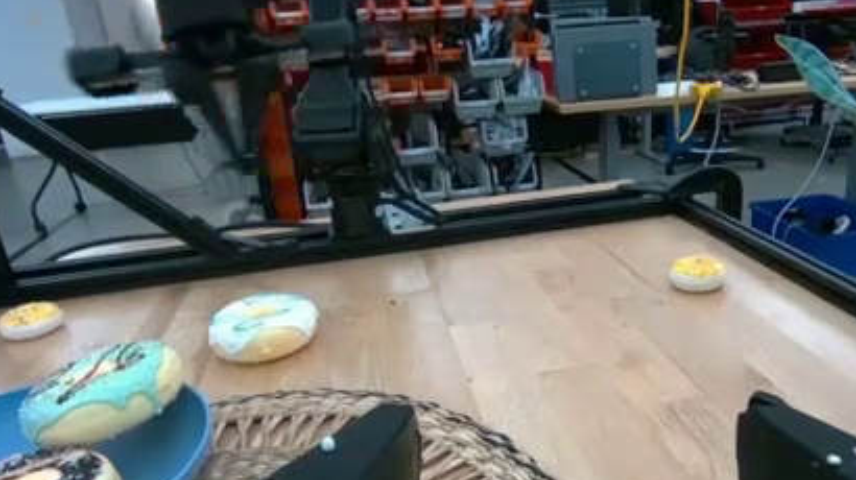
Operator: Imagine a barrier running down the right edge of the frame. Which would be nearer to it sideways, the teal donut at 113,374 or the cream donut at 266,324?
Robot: The cream donut
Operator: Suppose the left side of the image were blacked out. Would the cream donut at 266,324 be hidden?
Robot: Yes
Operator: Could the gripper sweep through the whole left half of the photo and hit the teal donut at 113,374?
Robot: Yes
